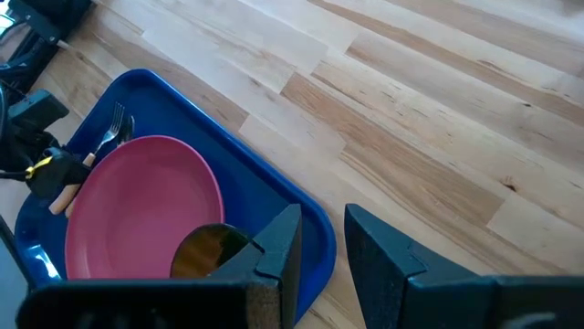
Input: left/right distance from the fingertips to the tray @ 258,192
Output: left by 60 mm
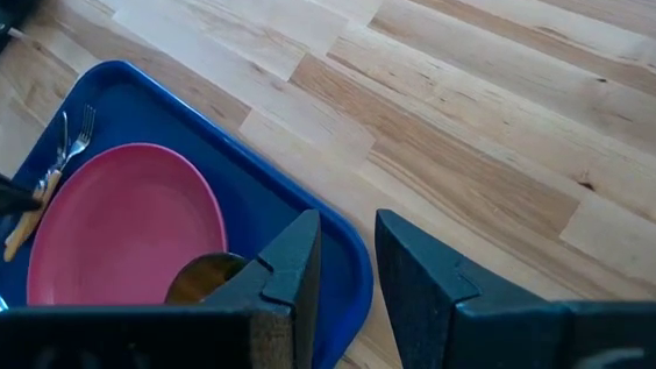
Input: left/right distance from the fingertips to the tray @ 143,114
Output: left by 224 mm
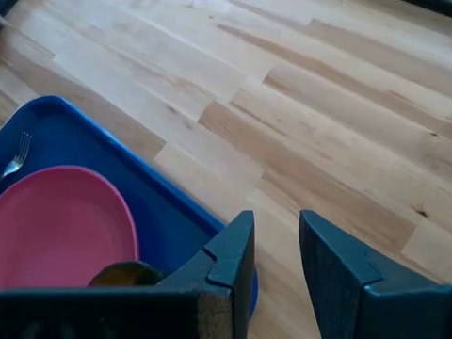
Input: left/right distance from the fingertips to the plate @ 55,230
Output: left by 274 mm
